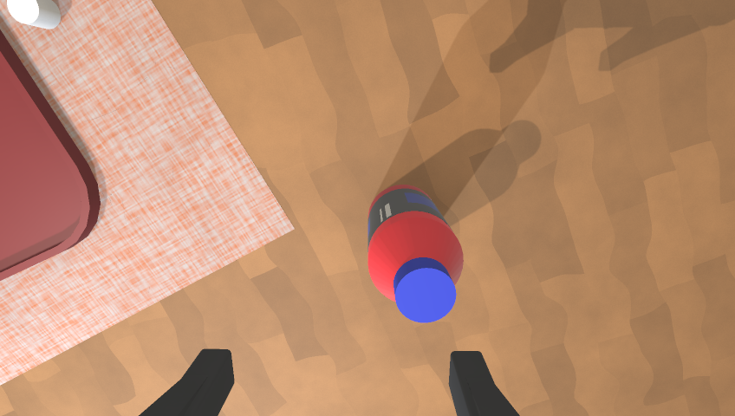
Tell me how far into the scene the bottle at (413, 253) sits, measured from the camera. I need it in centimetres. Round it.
The bottle at (413, 253) sits about 20 centimetres away.
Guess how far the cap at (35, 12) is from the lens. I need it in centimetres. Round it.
Close to 25 centimetres.
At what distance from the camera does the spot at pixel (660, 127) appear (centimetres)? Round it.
Close to 29 centimetres.
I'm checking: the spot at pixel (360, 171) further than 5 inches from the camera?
Yes.
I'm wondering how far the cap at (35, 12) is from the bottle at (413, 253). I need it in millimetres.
About 297 millimetres apart.
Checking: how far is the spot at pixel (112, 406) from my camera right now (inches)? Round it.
14 inches, roughly.
